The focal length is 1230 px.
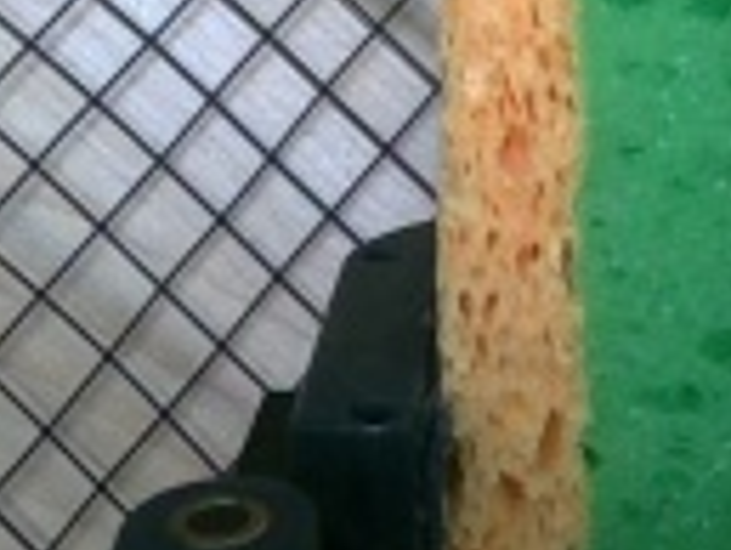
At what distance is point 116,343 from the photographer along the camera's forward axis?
0.603 ft

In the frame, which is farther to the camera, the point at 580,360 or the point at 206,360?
the point at 206,360

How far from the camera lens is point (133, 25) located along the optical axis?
0.191 metres

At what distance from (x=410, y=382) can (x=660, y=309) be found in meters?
0.017

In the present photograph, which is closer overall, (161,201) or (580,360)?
(580,360)

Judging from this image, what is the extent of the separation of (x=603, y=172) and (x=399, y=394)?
1.9 cm

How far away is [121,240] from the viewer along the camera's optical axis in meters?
0.187

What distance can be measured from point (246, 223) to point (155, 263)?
1.4 cm

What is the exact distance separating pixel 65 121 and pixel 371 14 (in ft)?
0.160

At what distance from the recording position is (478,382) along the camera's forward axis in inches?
3.13

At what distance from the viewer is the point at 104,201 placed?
0.188 meters

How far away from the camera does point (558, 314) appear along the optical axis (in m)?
0.077

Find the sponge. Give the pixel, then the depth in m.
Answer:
[660, 388], 0.075 m

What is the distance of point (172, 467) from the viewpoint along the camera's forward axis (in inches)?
7.11

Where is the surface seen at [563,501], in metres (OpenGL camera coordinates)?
(0.012, -0.014, -0.076)

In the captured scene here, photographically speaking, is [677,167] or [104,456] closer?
[677,167]

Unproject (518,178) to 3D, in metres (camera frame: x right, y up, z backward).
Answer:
(0.010, 0.006, -0.079)

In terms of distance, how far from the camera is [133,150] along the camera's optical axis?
0.621 ft
